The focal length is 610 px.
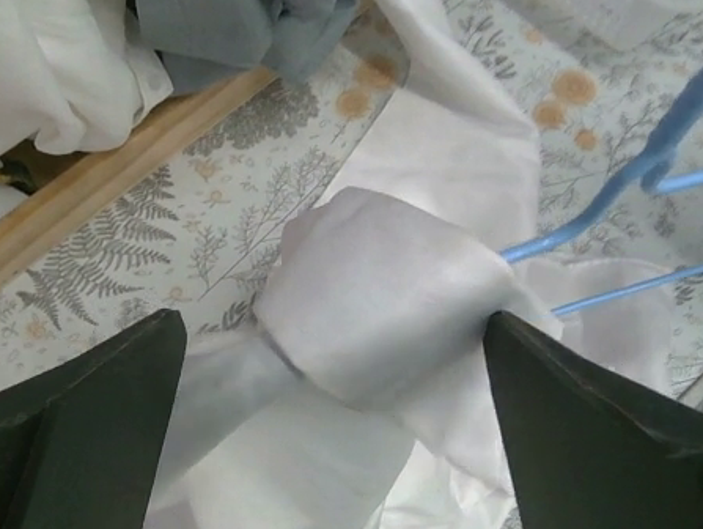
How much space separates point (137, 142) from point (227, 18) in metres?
0.16

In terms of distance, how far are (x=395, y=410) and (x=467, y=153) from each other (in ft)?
1.25

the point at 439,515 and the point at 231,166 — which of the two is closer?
the point at 439,515

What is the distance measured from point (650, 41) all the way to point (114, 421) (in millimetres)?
626

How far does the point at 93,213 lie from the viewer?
0.49m

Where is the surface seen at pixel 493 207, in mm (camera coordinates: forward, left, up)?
(493, -114, 46)

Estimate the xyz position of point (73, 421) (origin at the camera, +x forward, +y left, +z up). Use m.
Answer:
(0.090, 0.041, -0.023)

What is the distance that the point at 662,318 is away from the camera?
1.513 ft

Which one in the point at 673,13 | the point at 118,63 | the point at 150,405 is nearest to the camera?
the point at 150,405

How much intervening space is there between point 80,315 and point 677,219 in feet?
1.61

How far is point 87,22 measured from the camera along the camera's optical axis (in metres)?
0.31

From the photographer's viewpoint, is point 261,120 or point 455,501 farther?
point 261,120

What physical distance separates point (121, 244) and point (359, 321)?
0.39 metres

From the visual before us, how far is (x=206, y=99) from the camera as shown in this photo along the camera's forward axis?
495 mm

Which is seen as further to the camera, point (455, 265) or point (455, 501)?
point (455, 501)

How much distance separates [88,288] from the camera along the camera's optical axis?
47.7 cm

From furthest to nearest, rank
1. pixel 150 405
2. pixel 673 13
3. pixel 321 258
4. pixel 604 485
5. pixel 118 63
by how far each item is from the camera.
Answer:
pixel 673 13 → pixel 118 63 → pixel 321 258 → pixel 150 405 → pixel 604 485

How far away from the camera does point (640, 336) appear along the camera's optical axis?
0.44 metres

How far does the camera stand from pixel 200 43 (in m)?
0.37

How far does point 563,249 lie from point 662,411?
435 millimetres

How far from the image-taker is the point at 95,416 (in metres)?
0.10

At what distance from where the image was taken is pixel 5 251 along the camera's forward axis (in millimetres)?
448

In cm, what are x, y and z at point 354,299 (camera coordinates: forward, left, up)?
(14.6, -0.1, -0.8)
